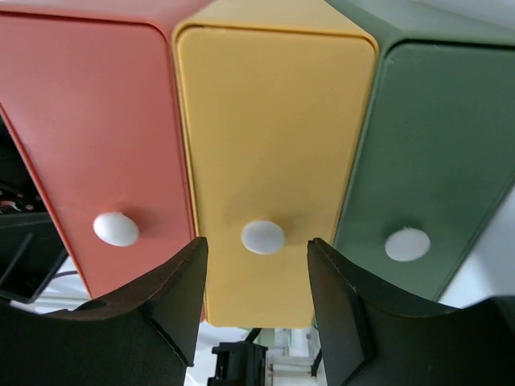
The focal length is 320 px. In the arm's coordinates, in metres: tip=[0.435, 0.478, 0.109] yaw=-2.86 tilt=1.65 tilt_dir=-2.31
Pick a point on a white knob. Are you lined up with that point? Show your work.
White knob: at (113, 228)
Going straight down, the gripper lands at: (257, 242)
Gap right in the picture ≈ 0.001 m
Gap up in the picture ≈ 0.003 m
Picture right, in the arm's axes = (cos(yaw), sin(yaw)) = (cos(-2.86), sin(-2.86)) = (-0.961, -0.278)
Picture up, in the arm's axes = (-sin(yaw), cos(yaw)) = (0.278, -0.961)
Move = gap right × picture right + gap up × picture up = 0.001 × (-0.961, -0.278) + 0.003 × (0.278, -0.961) = (0.000, -0.003) m
Target = tip + move = (0.435, 0.478) + (0.000, -0.003) = (0.435, 0.475) m
Distance to move = √(0.000² + (-0.003)²) = 0.003 m
Lined up (within 0.02 m)? 0.003 < 0.02, so yes
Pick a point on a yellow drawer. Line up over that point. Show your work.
Yellow drawer: at (276, 72)
Going straight down, the gripper lands at: (257, 242)
Gap right in the picture ≈ 0.059 m
Gap up in the picture ≈ -0.048 m, ignoring height (the point only appears above the landing spot because of the viewpoint)
Picture right, in the arm's axes = (cos(yaw), sin(yaw)) = (cos(-2.86), sin(-2.86)) = (-0.961, -0.278)
Picture up, in the arm's axes = (-sin(yaw), cos(yaw)) = (0.278, -0.961)
Move = gap right × picture right + gap up × picture up = 0.059 × (-0.961, -0.278) + (-0.048) × (0.278, -0.961) = (-0.070, 0.030) m
Target = tip + move = (0.435, 0.478) + (-0.070, 0.030) = (0.365, 0.508) m
Distance to move = √((-0.070)² + 0.030²) = 0.076 m
Lined up before the move (within 0.02 m)? 0.076 ≥ 0.02, so no
